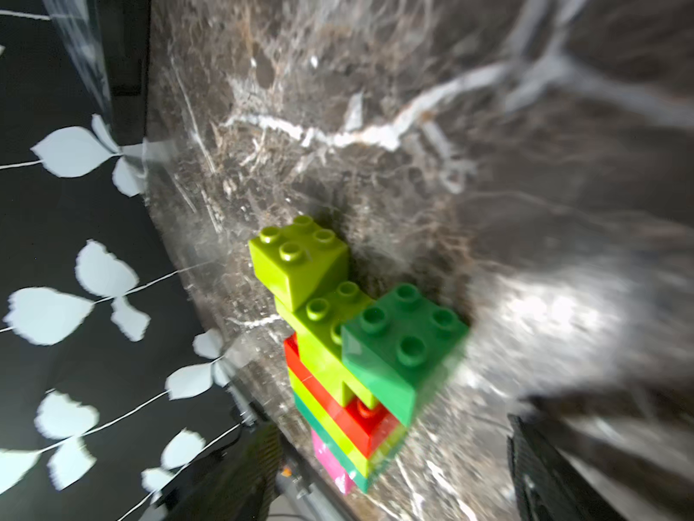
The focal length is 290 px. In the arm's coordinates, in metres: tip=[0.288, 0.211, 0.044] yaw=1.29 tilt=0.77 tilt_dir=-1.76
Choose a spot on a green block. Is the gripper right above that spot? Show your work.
Green block: pixel (361, 343)
Where the gripper would land: (451, 372)
Error right in the image ~ -0.015 m
Error up in the image ~ 0.027 m
Image right, in the arm's axes = (cos(yaw), sin(yaw)) = (cos(1.29), sin(1.29)) = (0.277, 0.961)
Image up, in the arm's axes = (-sin(yaw), cos(yaw)) = (-0.961, 0.277)
Move = error right * image right + error up * image up = -0.015 * (0.277, 0.961) + 0.027 * (-0.961, 0.277) = (-0.030, -0.007) m
Goal = tip + move = (0.288, 0.211) + (-0.030, -0.007) = (0.258, 0.204) m
Distance to move = sqrt((-0.030)**2 + (-0.007)**2) = 0.031 m
Lined up (within 0.02 m)? 0.031 >= 0.02, so no
